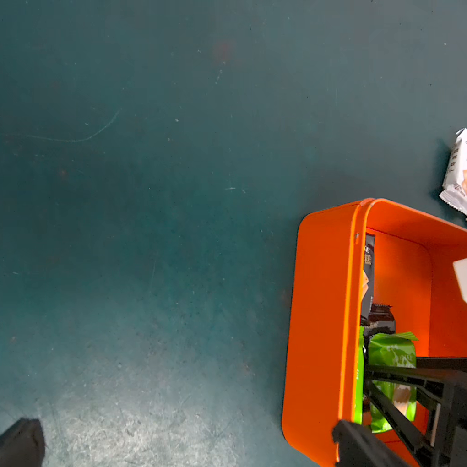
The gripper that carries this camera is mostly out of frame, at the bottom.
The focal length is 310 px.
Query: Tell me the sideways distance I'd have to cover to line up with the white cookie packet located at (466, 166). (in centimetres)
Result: Right: 30.0 cm
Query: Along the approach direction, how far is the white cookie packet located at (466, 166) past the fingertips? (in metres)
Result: 0.280 m
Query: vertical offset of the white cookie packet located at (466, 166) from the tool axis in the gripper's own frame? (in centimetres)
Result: Up: 3.0 cm
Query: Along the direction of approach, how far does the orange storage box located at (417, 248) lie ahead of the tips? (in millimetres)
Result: 221 mm
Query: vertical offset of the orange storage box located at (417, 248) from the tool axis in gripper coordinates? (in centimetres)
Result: Down: 3.5 cm
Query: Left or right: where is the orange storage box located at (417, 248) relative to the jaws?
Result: Right
